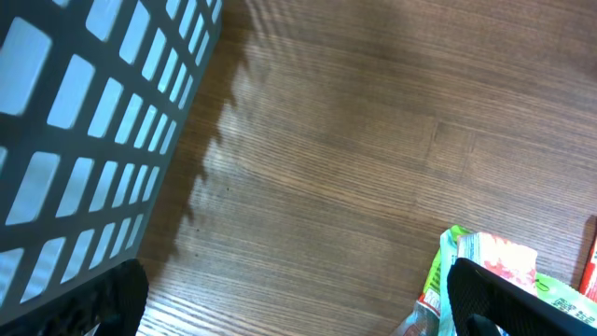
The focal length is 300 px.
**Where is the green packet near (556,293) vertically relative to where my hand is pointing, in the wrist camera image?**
0.13 meters down

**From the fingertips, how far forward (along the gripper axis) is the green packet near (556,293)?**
0.11 meters

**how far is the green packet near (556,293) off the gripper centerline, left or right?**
0.22 meters right

